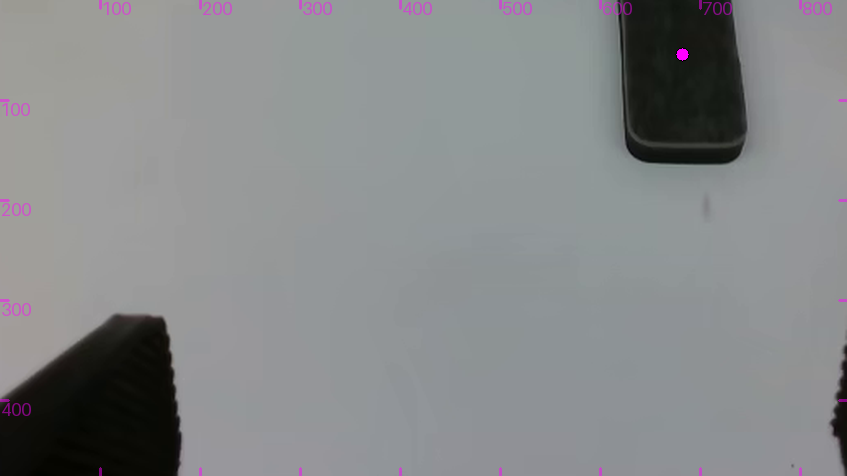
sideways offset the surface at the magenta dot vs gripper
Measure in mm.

Estimate: 88mm right.

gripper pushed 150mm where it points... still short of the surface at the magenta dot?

Yes.

